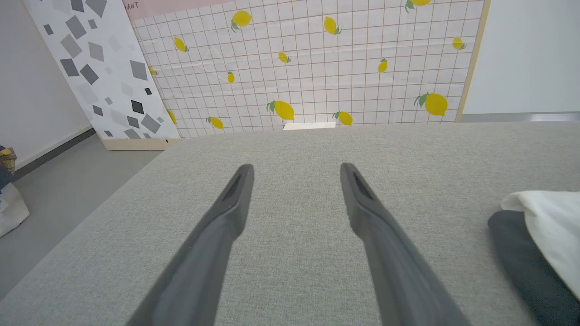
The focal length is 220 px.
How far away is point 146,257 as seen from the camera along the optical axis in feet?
0.733

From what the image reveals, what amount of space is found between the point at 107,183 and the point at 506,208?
1390mm

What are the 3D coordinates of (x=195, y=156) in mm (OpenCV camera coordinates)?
(-162, 3, 396)

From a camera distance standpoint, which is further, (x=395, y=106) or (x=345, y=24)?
(x=395, y=106)

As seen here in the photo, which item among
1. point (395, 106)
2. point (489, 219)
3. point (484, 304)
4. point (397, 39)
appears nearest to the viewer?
point (484, 304)

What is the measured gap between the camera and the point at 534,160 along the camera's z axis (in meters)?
0.248

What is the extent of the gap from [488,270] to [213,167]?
13.36 inches

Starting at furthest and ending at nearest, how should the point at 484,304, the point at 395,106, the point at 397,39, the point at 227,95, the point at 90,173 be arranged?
the point at 90,173
the point at 227,95
the point at 395,106
the point at 397,39
the point at 484,304

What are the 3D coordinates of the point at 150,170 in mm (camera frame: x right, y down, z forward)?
(-233, 27, 378)

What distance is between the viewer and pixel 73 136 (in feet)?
4.824

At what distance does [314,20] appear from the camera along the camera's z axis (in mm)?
752

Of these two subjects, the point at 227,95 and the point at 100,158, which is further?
the point at 100,158

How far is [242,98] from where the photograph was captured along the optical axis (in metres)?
0.964

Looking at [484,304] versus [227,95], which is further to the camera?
[227,95]

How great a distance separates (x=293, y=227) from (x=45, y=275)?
0.896ft

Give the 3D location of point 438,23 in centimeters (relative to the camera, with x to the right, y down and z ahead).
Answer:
(48.3, -42.2, 68.7)

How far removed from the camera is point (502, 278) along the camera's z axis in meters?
0.153

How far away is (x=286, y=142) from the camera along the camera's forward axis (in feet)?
1.269

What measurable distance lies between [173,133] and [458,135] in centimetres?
118.0

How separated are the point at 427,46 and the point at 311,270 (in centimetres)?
84.5

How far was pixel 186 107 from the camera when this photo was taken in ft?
3.421

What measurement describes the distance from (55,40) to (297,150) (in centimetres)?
135.1

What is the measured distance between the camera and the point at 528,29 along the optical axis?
0.780 meters
